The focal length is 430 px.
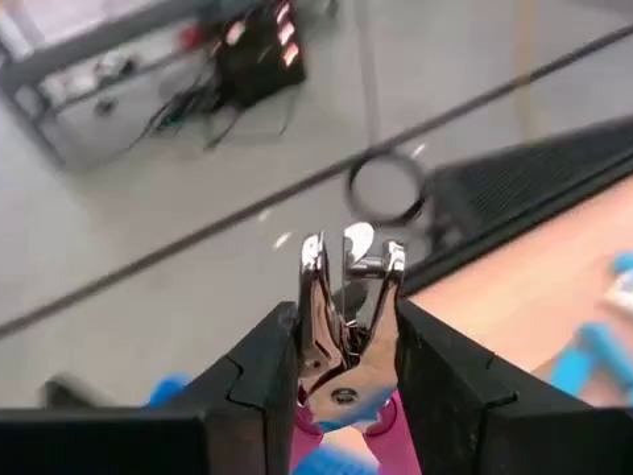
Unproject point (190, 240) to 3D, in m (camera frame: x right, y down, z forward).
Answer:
(-0.529, 0.014, 1.774)

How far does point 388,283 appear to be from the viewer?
97 mm

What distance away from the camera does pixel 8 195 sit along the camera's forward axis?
226.2 centimetres

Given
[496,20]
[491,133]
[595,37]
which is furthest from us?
[496,20]

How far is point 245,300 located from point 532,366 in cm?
124.6

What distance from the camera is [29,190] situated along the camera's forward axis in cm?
225.3

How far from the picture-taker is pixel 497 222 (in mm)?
439

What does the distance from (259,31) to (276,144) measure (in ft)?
2.121

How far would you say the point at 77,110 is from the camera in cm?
276.3

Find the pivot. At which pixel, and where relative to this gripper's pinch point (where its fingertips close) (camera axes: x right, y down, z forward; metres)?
[340, 380], offset (0.000, 0.016, -0.003)

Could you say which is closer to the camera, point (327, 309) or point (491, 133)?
point (327, 309)

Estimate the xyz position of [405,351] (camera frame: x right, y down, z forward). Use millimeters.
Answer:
(19, 24, 92)

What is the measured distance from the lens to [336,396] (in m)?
0.110

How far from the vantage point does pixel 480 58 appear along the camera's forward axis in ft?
7.583

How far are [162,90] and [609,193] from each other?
2.713 m

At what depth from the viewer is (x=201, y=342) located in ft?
4.700

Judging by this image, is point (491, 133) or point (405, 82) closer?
point (491, 133)

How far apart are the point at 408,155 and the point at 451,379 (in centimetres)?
190.0
